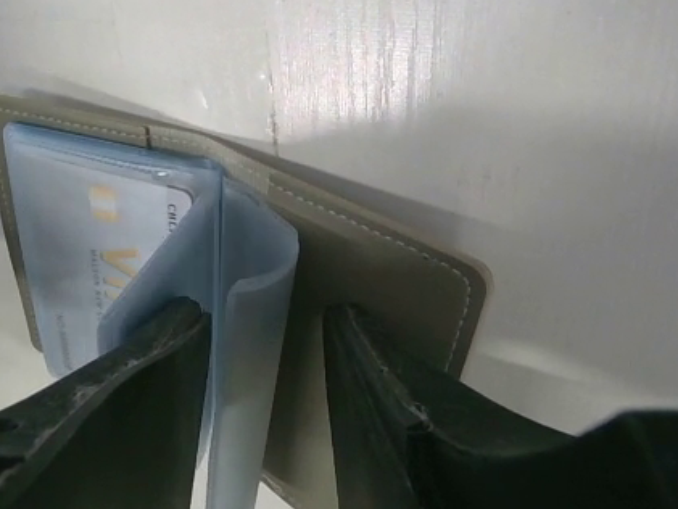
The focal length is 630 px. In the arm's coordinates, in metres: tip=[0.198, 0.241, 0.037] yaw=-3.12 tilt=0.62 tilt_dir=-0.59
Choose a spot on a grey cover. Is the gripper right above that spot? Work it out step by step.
Grey cover: at (409, 287)
Spot straight below the gripper: (265, 312)
Offset right in the image ≈ 0.027 m
Offset up in the image ≈ 0.004 m
Image right, in the arm's axes = (cos(yaw), sin(yaw)) = (cos(-3.12), sin(-3.12)) = (-1.000, -0.022)
Image up, in the arm's axes = (-sin(yaw), cos(yaw)) = (0.022, -1.000)
Move = offset right · image right + offset up · image up = 0.027 · (-1.000, -0.022) + 0.004 · (0.022, -1.000) = (-0.027, -0.005) m
Goal = tip + move = (0.198, 0.241) + (-0.027, -0.005) = (0.171, 0.236) m
Distance to move = √((-0.027)² + (-0.005)²) = 0.027 m
Lined up (within 0.02 m)? 0.027 ≥ 0.02, so no
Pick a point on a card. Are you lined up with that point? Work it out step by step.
Card: at (110, 255)
Spot straight below the gripper: (265, 312)
Offset right in the image ≈ -0.059 m
Offset up in the image ≈ -0.009 m, after correcting for the viewing angle (in raw pixels, the point is above the landing spot)
Image right, in the arm's axes = (cos(yaw), sin(yaw)) = (cos(-3.12), sin(-3.12)) = (-1.000, -0.022)
Image up, in the arm's axes = (-sin(yaw), cos(yaw)) = (0.022, -1.000)
Move = offset right · image right + offset up · image up = -0.059 · (-1.000, -0.022) + (-0.009) · (0.022, -1.000) = (0.059, 0.010) m
Goal = tip + move = (0.198, 0.241) + (0.059, 0.010) = (0.257, 0.251) m
Distance to move = √(0.059² + 0.010²) = 0.060 m
Lined up (within 0.02 m)? 0.060 ≥ 0.02, so no
